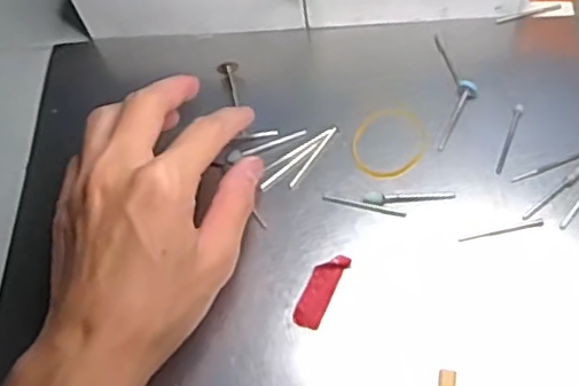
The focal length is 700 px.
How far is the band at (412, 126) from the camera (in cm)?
37.6
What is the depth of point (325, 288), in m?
0.33
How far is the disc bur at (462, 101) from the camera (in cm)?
38.2
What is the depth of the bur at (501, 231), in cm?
34.9
